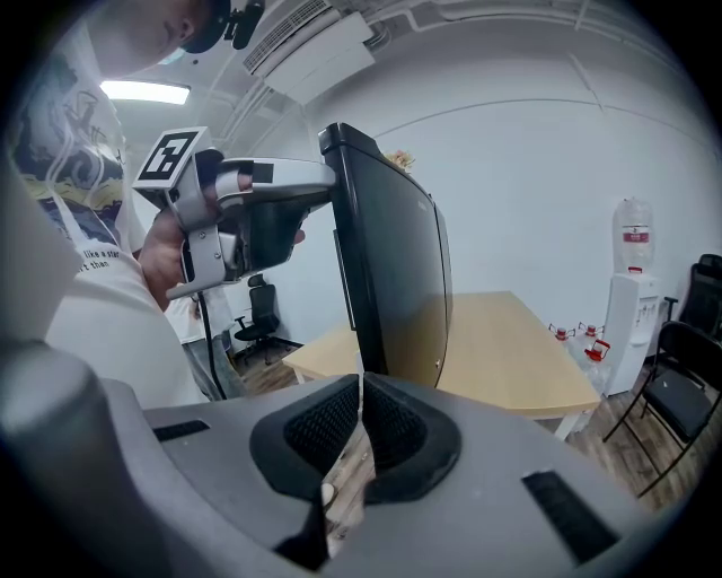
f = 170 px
The distance from the camera to the spot at pixel 271,160 is 11.1 cm.
In camera coordinates, the spot at pixel 266,263 has a depth of 16.2 cm.
The distance from the spot at pixel 448,196 to the spot at pixel 485,225 is 32.7 cm.
